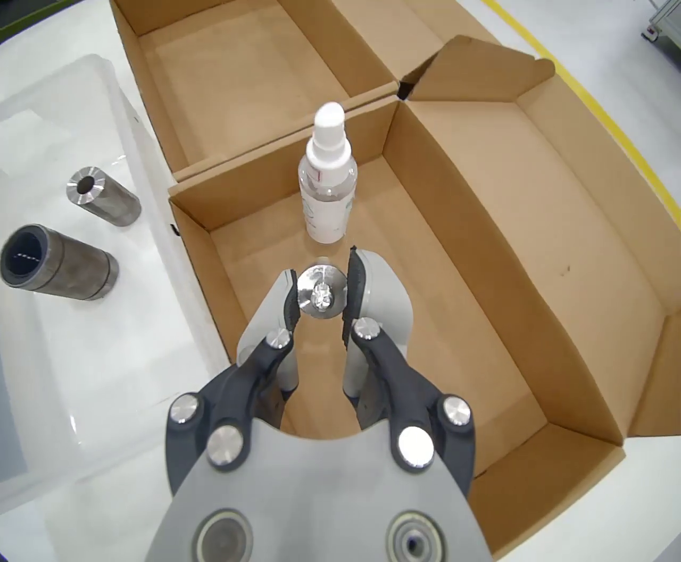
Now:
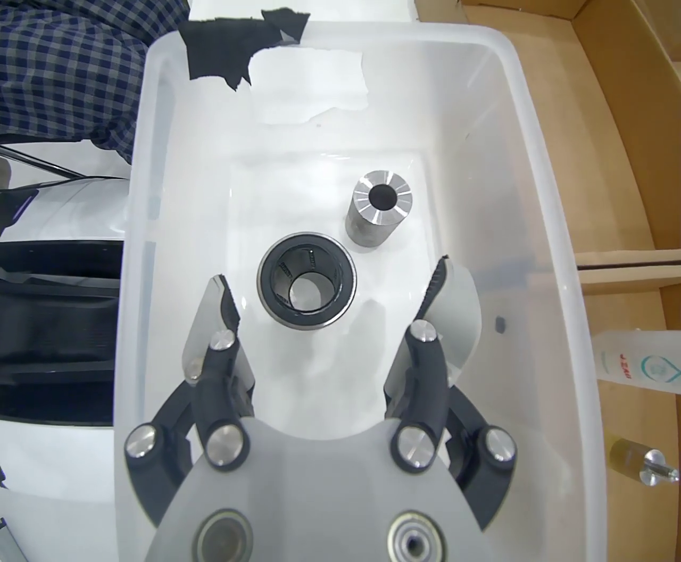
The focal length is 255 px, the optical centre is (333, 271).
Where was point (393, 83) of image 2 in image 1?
[69, 111]
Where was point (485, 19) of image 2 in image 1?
[192, 24]
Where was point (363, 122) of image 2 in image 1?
[82, 142]
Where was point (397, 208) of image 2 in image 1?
[95, 187]
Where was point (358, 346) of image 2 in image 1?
[136, 296]
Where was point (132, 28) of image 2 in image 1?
out of view
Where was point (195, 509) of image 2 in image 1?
on the gripper
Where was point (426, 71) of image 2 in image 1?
[79, 95]
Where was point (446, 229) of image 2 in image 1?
hidden
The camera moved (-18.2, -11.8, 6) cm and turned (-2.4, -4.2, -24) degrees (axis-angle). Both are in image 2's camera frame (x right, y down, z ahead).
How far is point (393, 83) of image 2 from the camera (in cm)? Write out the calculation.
In image 1: (69, 111)
Lens distortion: too large to triangulate
Estimated depth ≈ 15.5 cm
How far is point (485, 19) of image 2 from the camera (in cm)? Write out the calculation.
In image 1: (192, 24)
Lens distortion: too large to triangulate
Estimated depth ≈ 25.3 cm
